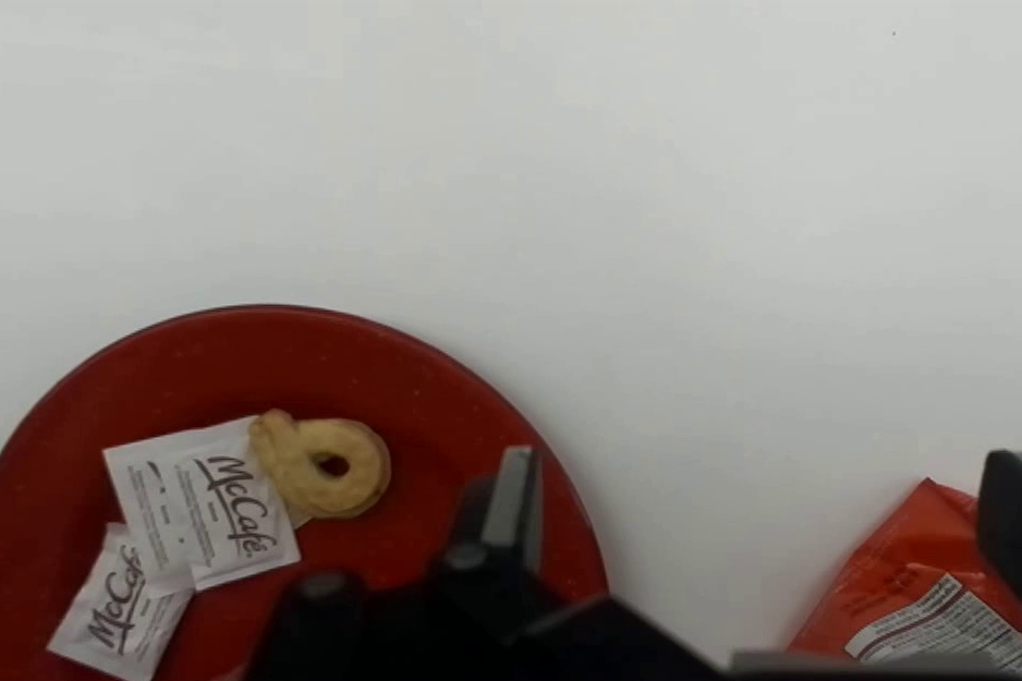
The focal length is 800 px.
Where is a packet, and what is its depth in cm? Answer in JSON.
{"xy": [122, 617], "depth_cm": 33.3}
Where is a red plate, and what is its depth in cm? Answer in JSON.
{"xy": [224, 363], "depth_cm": 31.7}
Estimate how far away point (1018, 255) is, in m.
0.33
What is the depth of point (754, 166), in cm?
32.4
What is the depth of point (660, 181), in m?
0.33
